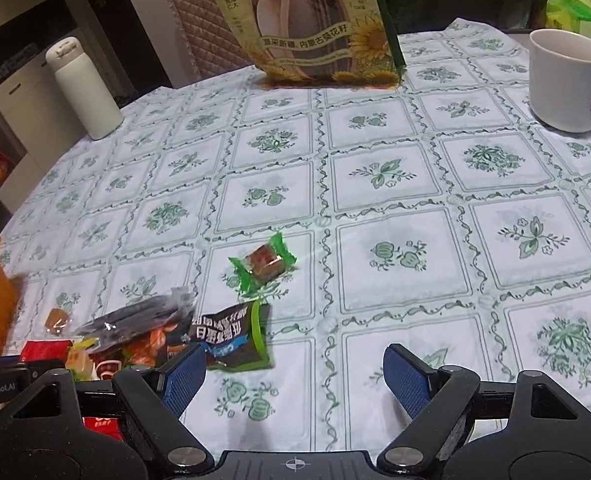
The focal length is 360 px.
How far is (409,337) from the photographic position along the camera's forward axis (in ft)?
0.67

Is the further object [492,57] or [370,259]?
[492,57]

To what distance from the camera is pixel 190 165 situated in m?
0.40

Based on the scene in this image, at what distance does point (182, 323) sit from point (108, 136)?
1.505 ft

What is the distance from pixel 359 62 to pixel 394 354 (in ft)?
1.19

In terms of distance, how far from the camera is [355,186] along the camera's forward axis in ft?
0.98

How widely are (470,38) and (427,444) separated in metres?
0.57

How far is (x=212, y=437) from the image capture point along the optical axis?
0.630 ft

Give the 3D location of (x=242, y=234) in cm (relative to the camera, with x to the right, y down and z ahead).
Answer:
(-4.2, -0.4, 29.4)

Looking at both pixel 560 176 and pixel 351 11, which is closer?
pixel 560 176

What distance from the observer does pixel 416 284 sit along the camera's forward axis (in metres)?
0.22

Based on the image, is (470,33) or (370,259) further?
(470,33)

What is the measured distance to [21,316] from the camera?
0.32 meters

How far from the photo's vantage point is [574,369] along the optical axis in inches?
6.11

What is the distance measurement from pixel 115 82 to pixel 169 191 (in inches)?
120.00

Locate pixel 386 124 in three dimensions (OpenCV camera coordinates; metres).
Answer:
(0.089, -0.114, 0.345)

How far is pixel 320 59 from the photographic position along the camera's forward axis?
0.40m
